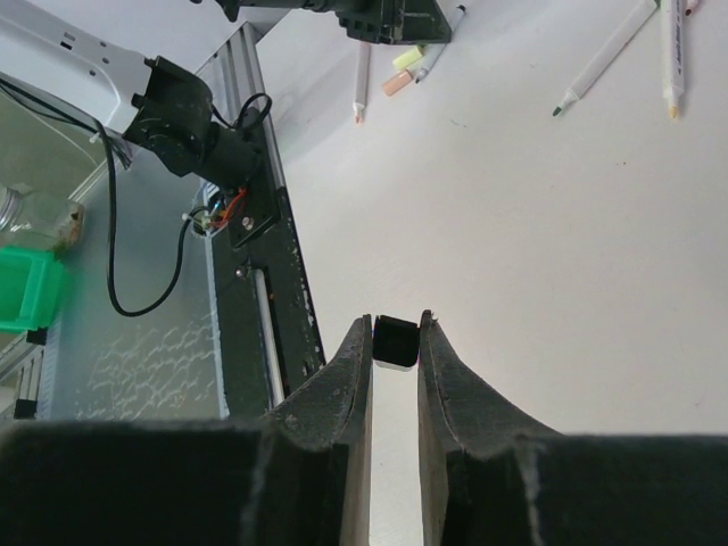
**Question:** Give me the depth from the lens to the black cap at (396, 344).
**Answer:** 14.0 centimetres.

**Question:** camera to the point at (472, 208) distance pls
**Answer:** Roughly 38.2 centimetres.

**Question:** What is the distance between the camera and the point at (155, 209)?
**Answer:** The depth is 71.7 centimetres.

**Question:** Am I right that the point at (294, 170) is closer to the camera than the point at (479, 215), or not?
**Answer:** No

